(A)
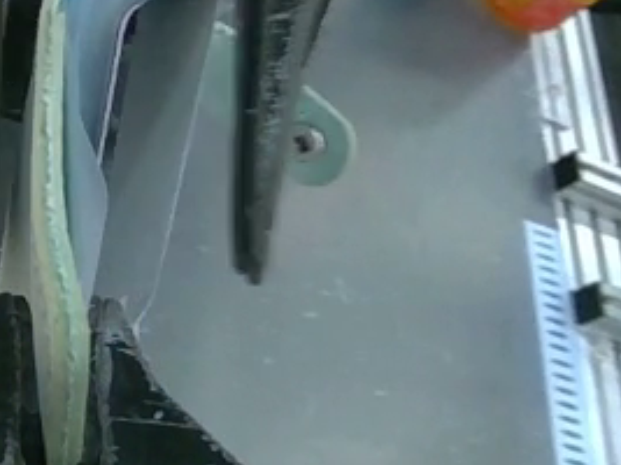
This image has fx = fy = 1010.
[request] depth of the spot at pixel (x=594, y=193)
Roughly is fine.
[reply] About 93 centimeters.
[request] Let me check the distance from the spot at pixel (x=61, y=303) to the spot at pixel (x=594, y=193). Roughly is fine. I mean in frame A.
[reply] ~86 centimeters
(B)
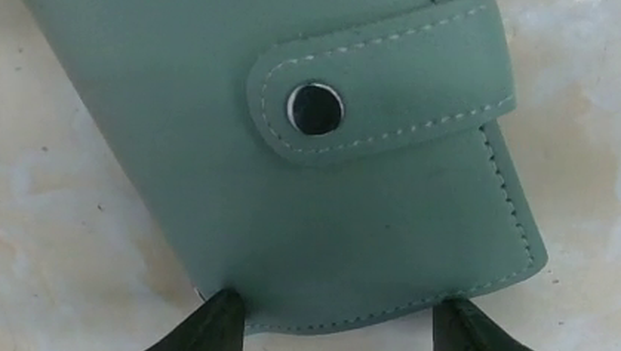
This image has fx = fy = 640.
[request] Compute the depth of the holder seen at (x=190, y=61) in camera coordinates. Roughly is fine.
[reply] Roughly 12 centimeters from the viewpoint.
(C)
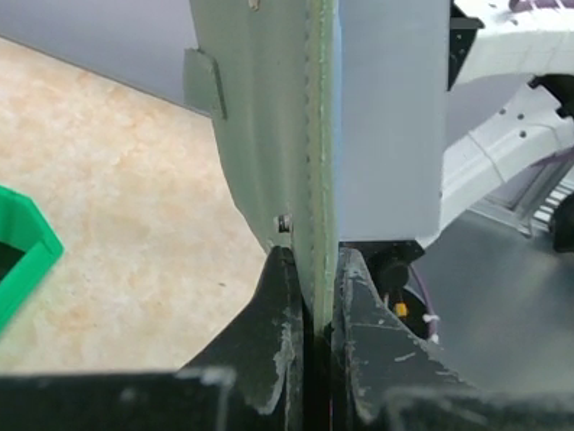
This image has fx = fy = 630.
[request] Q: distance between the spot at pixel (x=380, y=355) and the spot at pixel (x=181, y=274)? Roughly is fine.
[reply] Close to 62 centimeters.
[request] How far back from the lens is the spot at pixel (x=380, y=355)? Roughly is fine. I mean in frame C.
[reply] 9 centimeters, roughly.
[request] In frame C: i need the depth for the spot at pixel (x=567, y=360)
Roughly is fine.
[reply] Somewhere near 78 centimeters.
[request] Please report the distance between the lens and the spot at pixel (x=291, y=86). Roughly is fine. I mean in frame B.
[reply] About 11 centimeters from the camera.
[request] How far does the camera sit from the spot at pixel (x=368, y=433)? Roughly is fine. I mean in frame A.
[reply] Looks like 68 centimeters.
